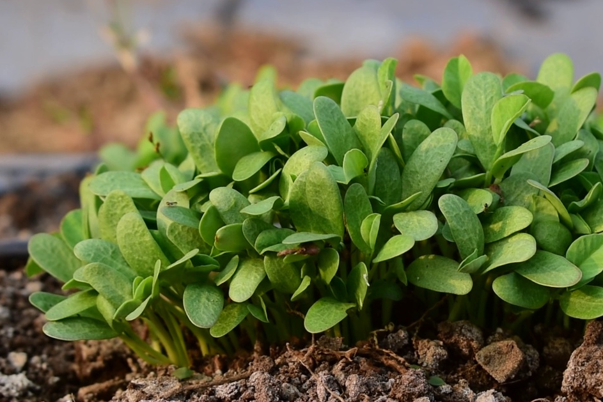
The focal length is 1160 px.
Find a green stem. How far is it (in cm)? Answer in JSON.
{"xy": [175, 335], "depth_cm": 34.3}
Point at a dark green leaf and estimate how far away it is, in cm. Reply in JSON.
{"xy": [438, 275], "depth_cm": 30.9}
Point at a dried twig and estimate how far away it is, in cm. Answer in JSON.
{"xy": [204, 385], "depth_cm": 32.1}
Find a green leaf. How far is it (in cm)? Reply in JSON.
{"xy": [481, 114], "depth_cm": 32.1}
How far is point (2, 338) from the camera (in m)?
0.375
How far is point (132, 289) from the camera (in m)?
0.316
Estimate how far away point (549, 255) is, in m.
0.308
